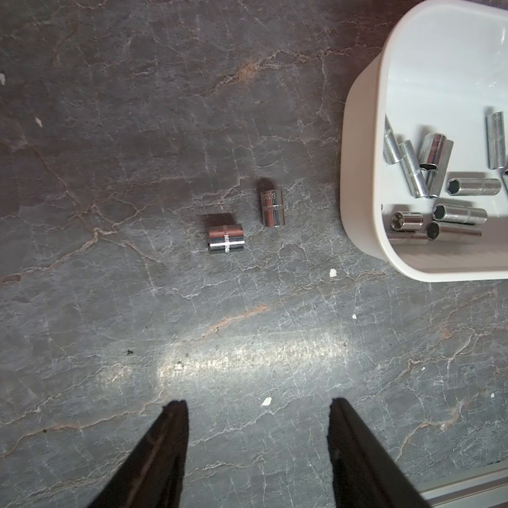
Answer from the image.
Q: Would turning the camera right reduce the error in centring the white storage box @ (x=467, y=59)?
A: Yes
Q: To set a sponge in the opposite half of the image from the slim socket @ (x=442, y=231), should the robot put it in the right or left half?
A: Left
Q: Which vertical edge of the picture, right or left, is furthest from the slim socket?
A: Left
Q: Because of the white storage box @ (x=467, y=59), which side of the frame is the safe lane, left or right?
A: Left
